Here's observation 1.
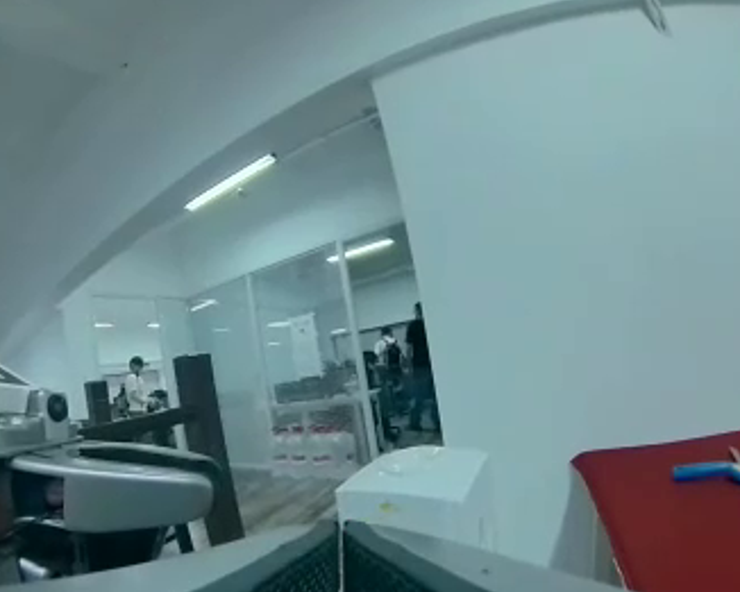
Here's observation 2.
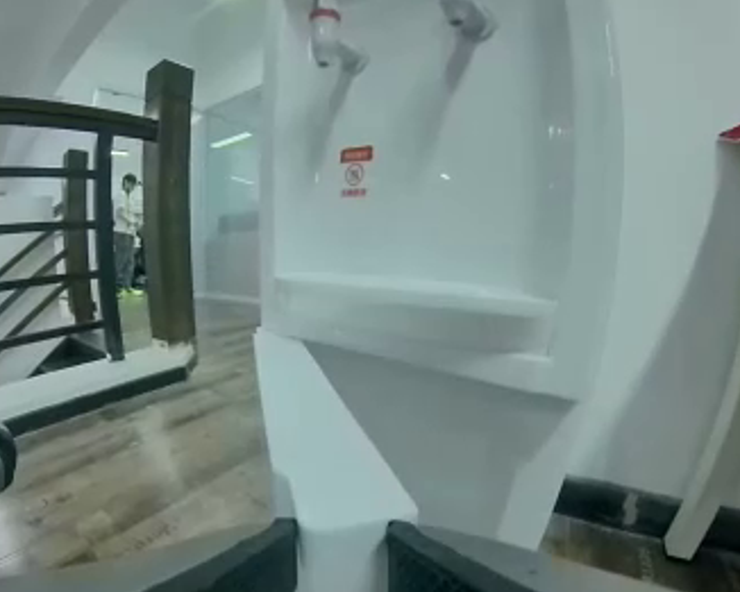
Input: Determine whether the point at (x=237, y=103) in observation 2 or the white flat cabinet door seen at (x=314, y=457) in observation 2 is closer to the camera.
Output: The white flat cabinet door seen at (x=314, y=457) in observation 2.
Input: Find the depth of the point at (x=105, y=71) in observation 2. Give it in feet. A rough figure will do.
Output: 9 ft.
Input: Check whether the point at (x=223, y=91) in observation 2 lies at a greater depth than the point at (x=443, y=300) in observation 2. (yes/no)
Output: Yes.
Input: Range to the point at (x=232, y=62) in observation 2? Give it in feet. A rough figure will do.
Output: 11 ft.
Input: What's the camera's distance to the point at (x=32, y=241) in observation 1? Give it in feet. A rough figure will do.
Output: 8 ft.
